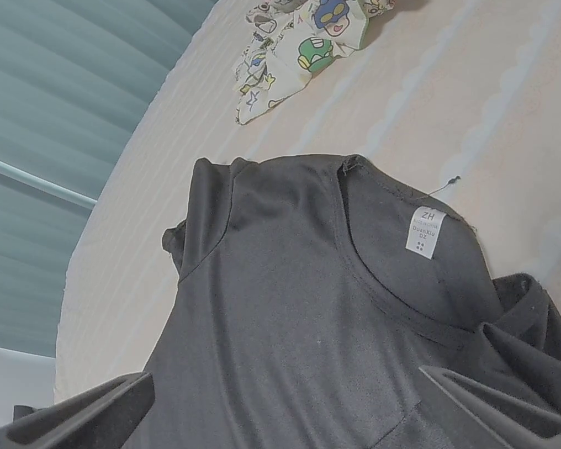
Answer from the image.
the point at (386, 353) camera distance (mm) = 162
the point at (81, 206) camera distance (mm) = 1450
the point at (216, 175) camera distance (mm) = 357
the point at (175, 10) camera distance (mm) = 1174
